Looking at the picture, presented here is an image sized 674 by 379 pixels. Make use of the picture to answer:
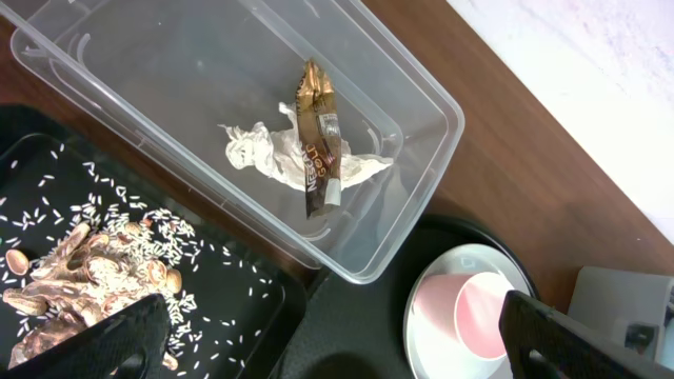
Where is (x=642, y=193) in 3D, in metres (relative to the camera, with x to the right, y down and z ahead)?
(0.499, 0.004, 0.554)

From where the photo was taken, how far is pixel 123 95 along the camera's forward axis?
28.9 centimetres

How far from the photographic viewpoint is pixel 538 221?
48.3 cm

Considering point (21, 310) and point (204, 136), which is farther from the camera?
point (204, 136)

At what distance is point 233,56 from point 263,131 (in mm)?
94

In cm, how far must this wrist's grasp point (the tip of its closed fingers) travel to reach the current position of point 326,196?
18.6

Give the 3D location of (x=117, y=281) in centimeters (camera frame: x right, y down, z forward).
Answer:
(-17.0, 7.0, 26.1)

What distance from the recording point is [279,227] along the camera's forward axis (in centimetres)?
23.1

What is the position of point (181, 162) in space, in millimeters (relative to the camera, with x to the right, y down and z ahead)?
(-137, -24, 298)

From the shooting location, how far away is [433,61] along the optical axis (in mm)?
446

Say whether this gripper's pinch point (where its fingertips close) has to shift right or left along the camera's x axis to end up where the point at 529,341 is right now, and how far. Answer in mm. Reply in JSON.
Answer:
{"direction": "right", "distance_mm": 47}

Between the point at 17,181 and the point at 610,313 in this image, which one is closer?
the point at 17,181

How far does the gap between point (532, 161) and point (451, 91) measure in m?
0.166

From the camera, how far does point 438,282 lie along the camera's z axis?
34.7 centimetres

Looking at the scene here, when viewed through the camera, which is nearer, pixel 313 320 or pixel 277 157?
pixel 277 157

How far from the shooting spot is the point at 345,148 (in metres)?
0.337

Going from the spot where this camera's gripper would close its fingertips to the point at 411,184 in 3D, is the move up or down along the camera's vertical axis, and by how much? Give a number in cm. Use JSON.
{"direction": "up", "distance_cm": 3.9}

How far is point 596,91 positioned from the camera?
46.1 cm

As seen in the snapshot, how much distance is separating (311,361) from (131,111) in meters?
0.263

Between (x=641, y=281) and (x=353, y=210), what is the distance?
389mm

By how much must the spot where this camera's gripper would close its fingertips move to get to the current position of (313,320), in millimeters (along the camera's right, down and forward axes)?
(-24, 93, 237)

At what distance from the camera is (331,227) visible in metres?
0.349

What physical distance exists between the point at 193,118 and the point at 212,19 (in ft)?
0.338

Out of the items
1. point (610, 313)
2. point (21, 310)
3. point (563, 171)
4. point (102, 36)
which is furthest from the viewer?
point (563, 171)

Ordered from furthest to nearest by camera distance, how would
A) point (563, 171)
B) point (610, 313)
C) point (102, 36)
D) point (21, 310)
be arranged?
point (563, 171) → point (610, 313) → point (102, 36) → point (21, 310)

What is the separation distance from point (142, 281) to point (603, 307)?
21.38 inches

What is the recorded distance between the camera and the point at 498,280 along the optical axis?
315mm
